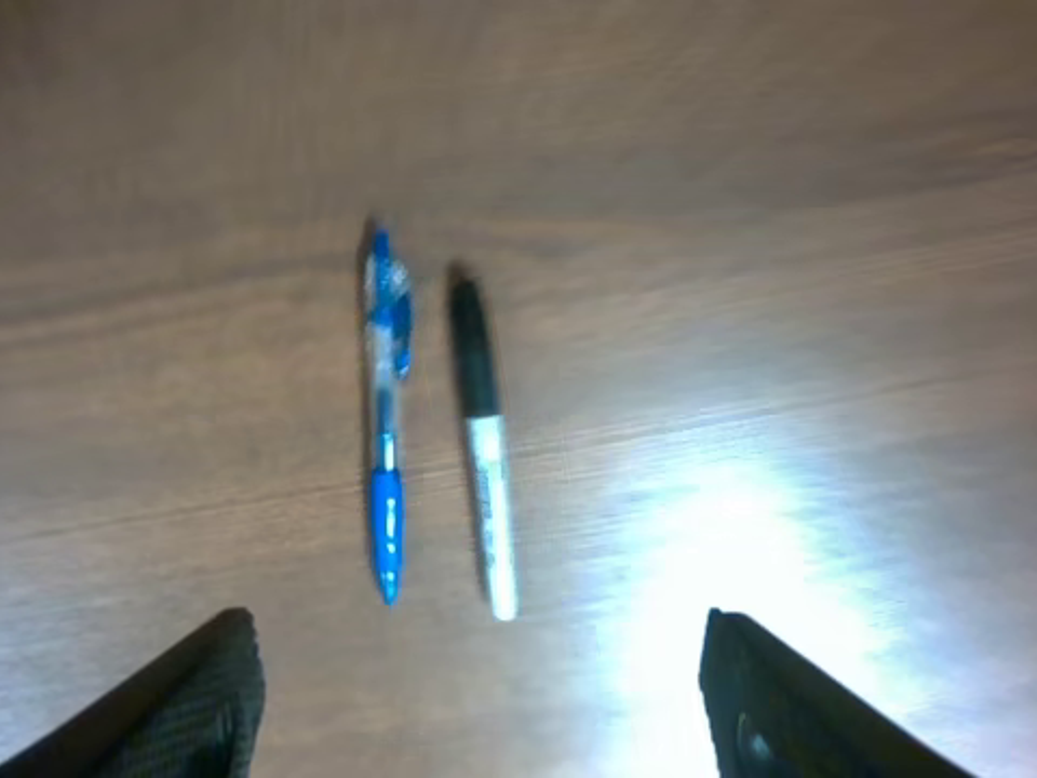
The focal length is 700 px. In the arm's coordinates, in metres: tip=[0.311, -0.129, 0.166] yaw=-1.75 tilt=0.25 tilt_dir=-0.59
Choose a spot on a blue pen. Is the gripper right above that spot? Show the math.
Blue pen: at (385, 273)
Going straight down, the gripper lands at: (442, 385)
Gap right in the image: about -0.020 m
Gap up in the image: about 0.043 m
Image right, in the arm's axes = (cos(yaw), sin(yaw)) = (cos(-1.75), sin(-1.75)) = (-0.178, -0.984)
Image up, in the arm's axes = (-sin(yaw), cos(yaw)) = (0.984, -0.178)
Move = gap right * image right + gap up * image up = -0.020 * (-0.178, -0.984) + 0.043 * (0.984, -0.178) = (0.046, 0.012) m
Goal = tip + move = (0.311, -0.129) + (0.046, 0.012) = (0.357, -0.117) m
Length of the move = sqrt(0.046^2 + 0.012^2) = 0.048 m
Lined up (within 0.02 m)? 0.048 >= 0.02, so no
